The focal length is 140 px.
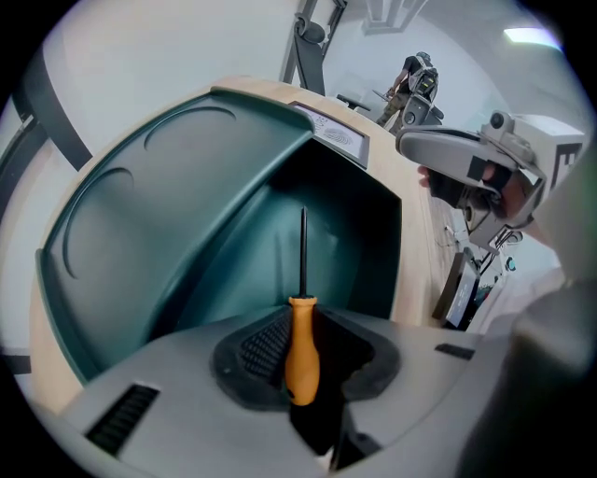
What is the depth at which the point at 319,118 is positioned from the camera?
24.9 cm

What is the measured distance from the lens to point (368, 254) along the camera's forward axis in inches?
5.61

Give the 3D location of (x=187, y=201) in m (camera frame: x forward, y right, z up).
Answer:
(0.063, -0.060, 0.020)

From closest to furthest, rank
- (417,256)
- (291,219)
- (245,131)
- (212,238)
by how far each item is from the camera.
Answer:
(212,238) → (245,131) → (291,219) → (417,256)

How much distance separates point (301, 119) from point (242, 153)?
6.8 cm

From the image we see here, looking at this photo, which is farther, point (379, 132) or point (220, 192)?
point (379, 132)

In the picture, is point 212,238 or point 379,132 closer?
point 212,238

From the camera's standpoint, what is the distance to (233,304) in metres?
0.106

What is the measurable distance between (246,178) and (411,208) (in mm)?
291

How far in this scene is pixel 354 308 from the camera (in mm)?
117

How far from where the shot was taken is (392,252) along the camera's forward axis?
0.108 metres

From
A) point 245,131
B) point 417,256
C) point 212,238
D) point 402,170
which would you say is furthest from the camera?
point 402,170

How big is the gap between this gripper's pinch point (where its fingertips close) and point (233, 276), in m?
0.067

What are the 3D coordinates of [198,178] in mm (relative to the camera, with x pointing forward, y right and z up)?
(69, -58, 35)

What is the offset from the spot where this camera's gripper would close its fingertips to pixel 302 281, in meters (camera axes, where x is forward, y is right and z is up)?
(0.005, -0.004, 0.018)

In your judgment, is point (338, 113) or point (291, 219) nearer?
point (291, 219)

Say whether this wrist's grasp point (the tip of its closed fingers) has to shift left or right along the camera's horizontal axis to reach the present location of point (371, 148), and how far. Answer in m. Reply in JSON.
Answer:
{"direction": "right", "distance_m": 0.160}

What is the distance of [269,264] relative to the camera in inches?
4.95

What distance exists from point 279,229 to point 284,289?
0.059 meters

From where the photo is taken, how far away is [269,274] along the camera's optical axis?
12.3cm

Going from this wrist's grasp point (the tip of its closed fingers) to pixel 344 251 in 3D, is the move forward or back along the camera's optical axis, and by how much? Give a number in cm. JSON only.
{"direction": "forward", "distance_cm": 4.0}

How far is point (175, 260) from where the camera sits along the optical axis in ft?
0.174

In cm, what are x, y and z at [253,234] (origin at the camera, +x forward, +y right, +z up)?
(13.1, -4.3, 0.4)

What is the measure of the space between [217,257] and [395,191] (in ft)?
0.982

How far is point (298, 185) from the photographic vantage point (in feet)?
0.538

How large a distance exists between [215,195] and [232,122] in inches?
3.06

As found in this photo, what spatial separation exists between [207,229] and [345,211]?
15.1 cm
